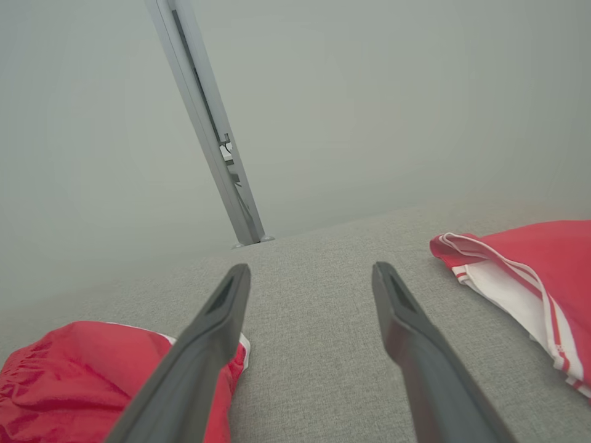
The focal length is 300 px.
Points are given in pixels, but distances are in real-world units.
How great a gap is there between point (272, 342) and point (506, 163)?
0.724 meters

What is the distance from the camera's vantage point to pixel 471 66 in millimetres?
610

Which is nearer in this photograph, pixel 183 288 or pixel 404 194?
pixel 183 288

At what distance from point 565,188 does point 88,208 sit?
46.21 inches

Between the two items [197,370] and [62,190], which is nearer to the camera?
[197,370]

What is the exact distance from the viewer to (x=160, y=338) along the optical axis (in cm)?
27.5

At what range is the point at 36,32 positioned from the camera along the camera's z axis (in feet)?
1.884

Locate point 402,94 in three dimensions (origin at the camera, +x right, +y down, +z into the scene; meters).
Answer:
(0.228, -0.270, 0.636)

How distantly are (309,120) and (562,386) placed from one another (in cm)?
59.6

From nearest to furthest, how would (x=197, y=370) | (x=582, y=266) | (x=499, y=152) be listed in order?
1. (x=197, y=370)
2. (x=582, y=266)
3. (x=499, y=152)

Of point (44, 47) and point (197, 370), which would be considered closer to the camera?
point (197, 370)

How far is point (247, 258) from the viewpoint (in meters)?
0.425

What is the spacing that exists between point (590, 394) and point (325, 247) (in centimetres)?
27.9

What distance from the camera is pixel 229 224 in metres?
0.766

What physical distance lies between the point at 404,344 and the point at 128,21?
730mm

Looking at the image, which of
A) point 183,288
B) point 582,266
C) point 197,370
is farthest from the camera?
point 183,288

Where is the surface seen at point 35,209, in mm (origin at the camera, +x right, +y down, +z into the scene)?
(-618, -29, 732)

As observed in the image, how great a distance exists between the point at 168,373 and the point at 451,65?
73.7 cm

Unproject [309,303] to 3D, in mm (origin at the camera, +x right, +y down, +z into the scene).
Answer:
(14, 80, 300)

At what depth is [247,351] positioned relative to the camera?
255 mm

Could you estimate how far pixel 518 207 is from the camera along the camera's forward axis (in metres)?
0.394

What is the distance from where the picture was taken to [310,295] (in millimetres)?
313

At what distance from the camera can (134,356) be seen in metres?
0.239
